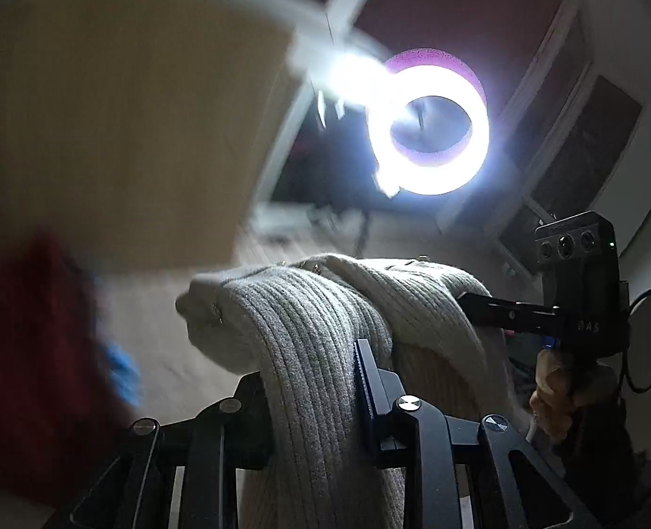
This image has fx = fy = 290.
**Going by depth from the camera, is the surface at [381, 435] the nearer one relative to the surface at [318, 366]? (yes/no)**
yes

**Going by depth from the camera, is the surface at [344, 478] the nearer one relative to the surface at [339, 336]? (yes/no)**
yes

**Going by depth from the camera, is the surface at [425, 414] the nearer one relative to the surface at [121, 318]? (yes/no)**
yes

